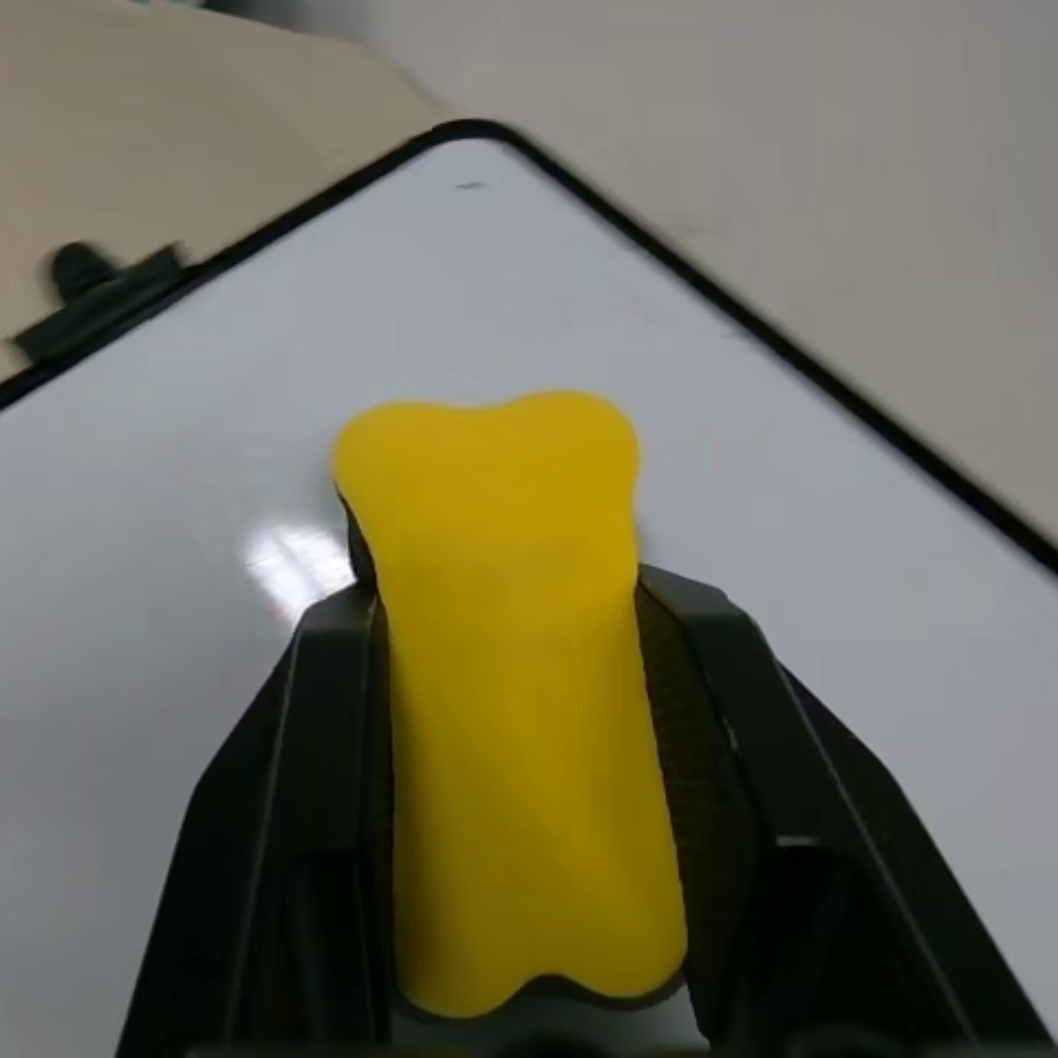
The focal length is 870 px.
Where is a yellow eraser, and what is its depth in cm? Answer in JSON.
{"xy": [499, 552], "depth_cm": 9.8}
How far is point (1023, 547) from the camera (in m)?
0.11
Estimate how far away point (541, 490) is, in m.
0.10
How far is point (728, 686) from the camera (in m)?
0.07
